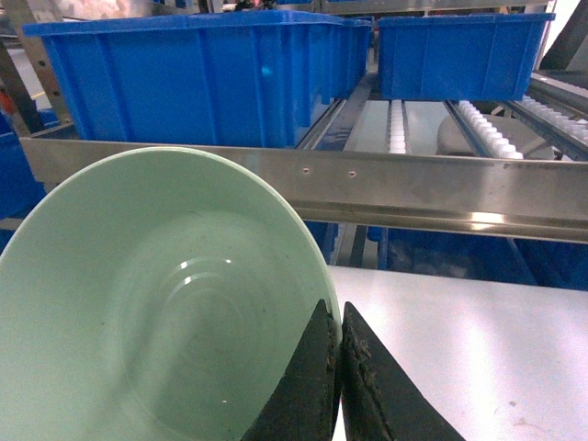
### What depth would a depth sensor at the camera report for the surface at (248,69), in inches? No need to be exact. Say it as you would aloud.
seventeen inches

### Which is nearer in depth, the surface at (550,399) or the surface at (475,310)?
the surface at (550,399)

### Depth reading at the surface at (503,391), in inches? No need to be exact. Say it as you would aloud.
fifteen inches

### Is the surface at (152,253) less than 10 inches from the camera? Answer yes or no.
yes

